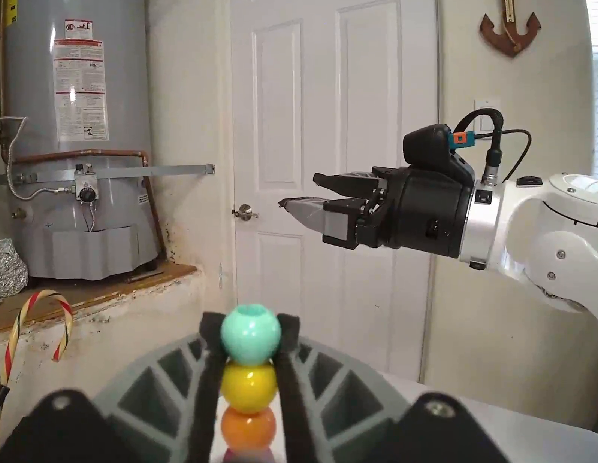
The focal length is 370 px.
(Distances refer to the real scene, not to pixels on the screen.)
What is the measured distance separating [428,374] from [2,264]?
1579 millimetres

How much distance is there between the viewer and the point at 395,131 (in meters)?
1.200

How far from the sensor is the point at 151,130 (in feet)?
5.432

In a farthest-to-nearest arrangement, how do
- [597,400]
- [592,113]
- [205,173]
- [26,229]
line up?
1. [205,173]
2. [26,229]
3. [597,400]
4. [592,113]

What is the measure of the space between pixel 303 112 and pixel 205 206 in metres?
0.597

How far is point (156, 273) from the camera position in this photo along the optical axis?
60.22 inches

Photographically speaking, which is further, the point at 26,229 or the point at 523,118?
the point at 26,229

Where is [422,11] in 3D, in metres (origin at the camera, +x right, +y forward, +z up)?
(0.391, 1.091, 0.677)

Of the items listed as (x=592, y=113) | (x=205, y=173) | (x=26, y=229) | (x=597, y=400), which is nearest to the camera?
(x=592, y=113)

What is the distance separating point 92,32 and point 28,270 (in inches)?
37.61

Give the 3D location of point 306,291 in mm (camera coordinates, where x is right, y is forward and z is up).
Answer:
(37, 1452, -239)

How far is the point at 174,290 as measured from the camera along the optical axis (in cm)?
151.6

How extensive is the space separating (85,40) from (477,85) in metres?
1.329

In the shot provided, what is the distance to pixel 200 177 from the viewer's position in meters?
1.584

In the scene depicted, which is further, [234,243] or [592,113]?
[234,243]

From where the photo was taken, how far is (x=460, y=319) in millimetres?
1175

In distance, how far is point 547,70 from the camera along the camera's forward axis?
923 millimetres

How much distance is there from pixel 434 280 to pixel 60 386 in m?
1.295

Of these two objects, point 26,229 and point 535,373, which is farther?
point 26,229

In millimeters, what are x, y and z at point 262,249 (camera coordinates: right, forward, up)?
(-144, 1521, -73)

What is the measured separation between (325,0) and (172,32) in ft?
2.392

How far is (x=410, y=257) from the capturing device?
4.043 ft

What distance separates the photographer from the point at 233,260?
63.04 inches
